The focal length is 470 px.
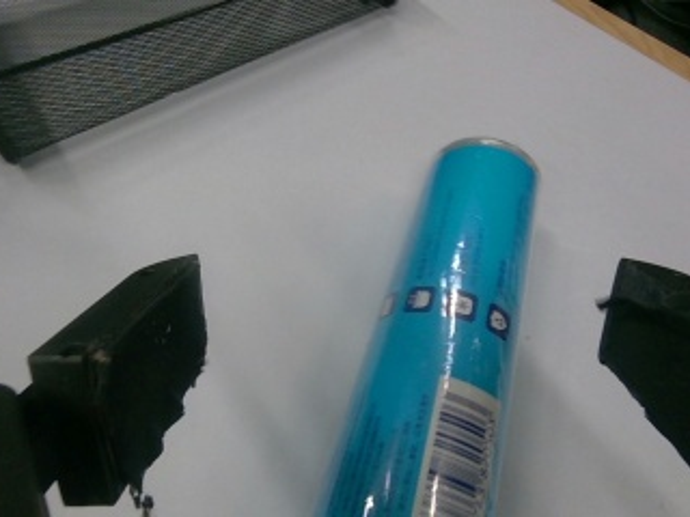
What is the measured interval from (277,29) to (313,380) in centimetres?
24.0

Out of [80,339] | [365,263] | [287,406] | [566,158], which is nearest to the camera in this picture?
[80,339]

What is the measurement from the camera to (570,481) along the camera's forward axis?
0.198 meters

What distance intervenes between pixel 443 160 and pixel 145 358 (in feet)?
0.624

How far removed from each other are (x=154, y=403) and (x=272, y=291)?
0.560ft

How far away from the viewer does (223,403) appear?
8.27 inches

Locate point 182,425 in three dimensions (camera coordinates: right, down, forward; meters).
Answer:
(-0.070, 0.073, 0.204)

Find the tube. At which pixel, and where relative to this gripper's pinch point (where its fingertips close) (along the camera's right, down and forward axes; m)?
(460,313), offset (0.032, 0.014, 0.063)

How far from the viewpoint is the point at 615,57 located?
0.374 m

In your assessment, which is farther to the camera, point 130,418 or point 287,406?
point 287,406

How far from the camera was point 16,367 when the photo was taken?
0.705ft

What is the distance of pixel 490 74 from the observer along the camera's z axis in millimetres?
353

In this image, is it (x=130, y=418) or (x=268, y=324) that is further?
(x=268, y=324)

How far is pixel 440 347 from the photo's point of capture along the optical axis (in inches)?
6.57

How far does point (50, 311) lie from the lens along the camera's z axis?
0.231 m

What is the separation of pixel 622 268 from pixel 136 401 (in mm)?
82

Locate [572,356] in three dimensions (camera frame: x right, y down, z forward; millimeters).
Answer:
(113, 49, 230)

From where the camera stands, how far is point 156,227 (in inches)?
10.28
